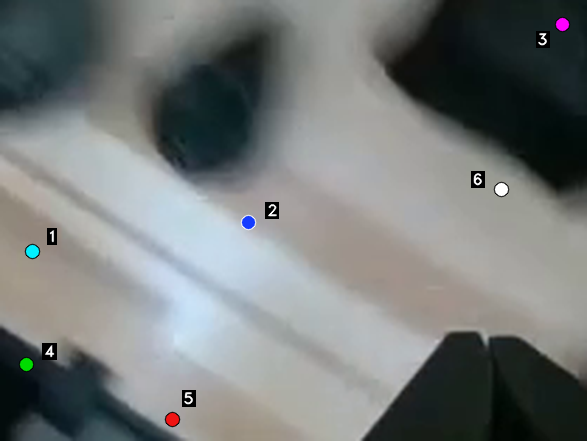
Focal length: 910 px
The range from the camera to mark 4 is 18.7 inches.
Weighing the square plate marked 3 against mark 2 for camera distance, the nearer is the square plate marked 3.
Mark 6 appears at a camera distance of 13.3 inches.
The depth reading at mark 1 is 17.0 inches.
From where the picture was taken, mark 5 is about 18.2 inches away.
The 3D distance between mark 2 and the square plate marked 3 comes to 6.2 inches.
